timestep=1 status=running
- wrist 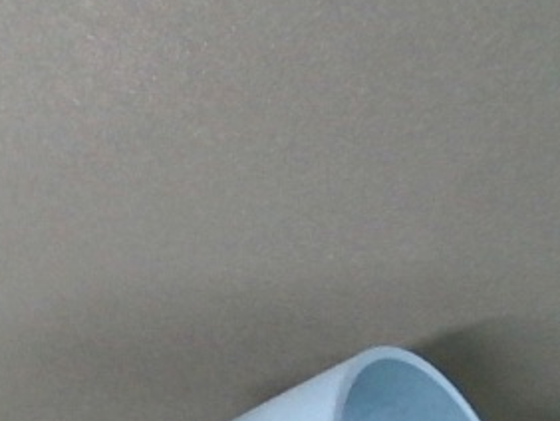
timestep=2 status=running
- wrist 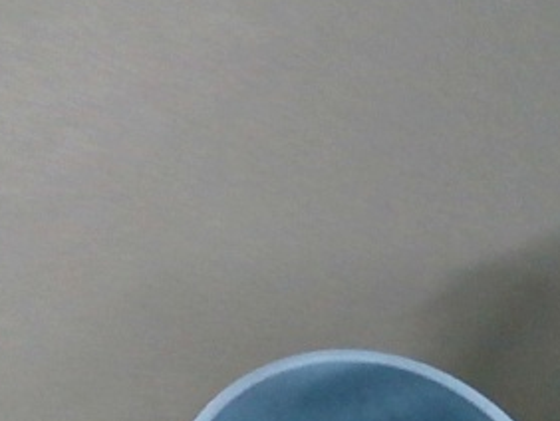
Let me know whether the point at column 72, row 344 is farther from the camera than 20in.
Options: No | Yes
No

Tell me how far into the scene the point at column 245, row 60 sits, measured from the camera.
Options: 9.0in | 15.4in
9.0in

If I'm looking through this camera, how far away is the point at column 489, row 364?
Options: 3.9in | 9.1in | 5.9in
9.1in

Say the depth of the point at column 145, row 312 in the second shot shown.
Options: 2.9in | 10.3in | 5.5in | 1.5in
10.3in

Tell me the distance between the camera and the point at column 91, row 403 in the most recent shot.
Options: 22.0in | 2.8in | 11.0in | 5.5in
11.0in

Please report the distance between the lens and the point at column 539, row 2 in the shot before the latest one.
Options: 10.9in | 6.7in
6.7in

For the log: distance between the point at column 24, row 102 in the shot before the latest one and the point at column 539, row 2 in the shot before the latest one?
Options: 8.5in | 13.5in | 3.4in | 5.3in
5.3in

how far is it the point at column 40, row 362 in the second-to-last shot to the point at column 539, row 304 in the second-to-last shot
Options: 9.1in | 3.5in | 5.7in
5.7in

